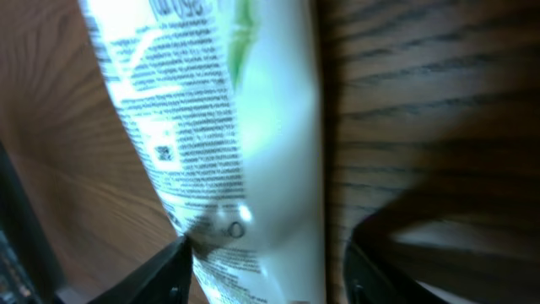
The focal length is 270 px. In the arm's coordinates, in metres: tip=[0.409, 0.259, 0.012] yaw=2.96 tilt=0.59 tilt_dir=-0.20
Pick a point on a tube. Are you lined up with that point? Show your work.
Tube: pixel (207, 60)
Spot straight below the gripper: (266, 251)
Error right in the image ≈ -0.009 m
Error up in the image ≈ 0.063 m
Image right, in the arm's axes = (cos(yaw), sin(yaw)) = (cos(2.96), sin(2.96)) = (-0.984, 0.181)
Image up, in the arm's axes = (-sin(yaw), cos(yaw)) = (-0.181, -0.984)
Move = error right * image right + error up * image up = -0.009 * (-0.984, 0.181) + 0.063 * (-0.181, -0.984) = (-0.003, -0.064) m
New position = tip + move = (0.409, 0.259) + (-0.003, -0.064) = (0.406, 0.195) m
Distance to move = sqrt((-0.003)^2 + (-0.064)^2) = 0.064 m
Lined up (within 0.02 m)? 0.064 >= 0.02, so no
